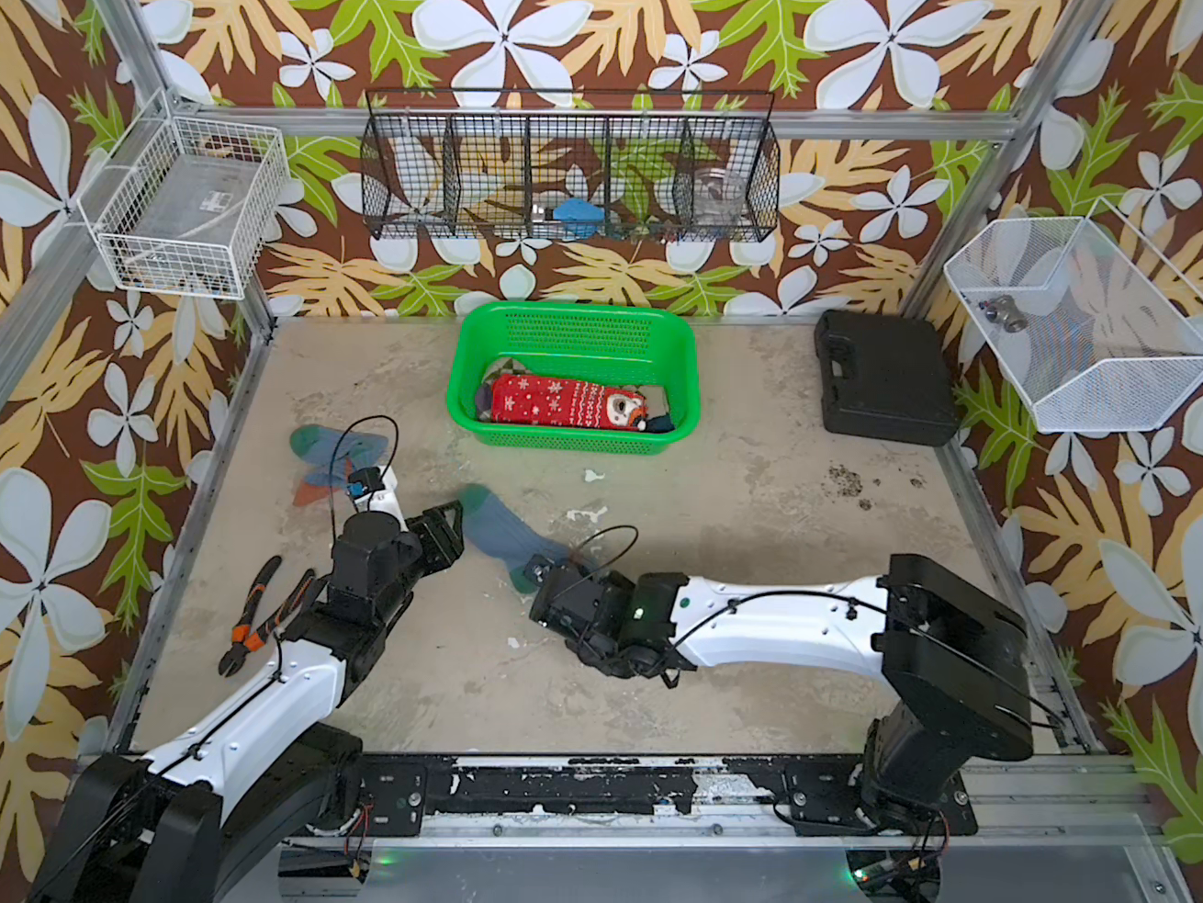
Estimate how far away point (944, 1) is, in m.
0.839
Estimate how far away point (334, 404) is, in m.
1.112
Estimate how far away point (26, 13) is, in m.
0.704
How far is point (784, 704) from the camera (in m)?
0.823
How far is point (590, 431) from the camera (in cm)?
102.3
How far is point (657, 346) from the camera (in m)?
1.154
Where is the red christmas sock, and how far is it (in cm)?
(512, 398), 106.0 cm
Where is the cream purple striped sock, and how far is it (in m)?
(658, 419), 1.054 m
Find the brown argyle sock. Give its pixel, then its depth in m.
(508, 365), 1.114 m
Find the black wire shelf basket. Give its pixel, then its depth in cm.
(474, 163), 99.7 cm
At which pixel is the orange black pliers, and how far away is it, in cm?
(250, 631), 87.2 cm
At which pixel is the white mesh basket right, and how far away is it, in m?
(1092, 328), 0.831 m
